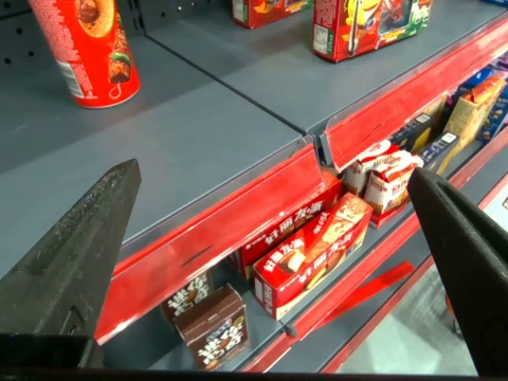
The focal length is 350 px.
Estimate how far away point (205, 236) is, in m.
0.251
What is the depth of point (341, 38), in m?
0.350
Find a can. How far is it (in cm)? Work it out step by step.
Pixel: (80, 22)
Opposite edges: (55, 58), (125, 33)
Size in pixels = √((125 − 55)² + (58 − 33)²) = 74 px
Physical size ≈ 6.2 cm
Distance = focal length × physical size / size in pixels = 350 × 6.2 / 74 = 29.3 cm
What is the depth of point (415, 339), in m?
1.033
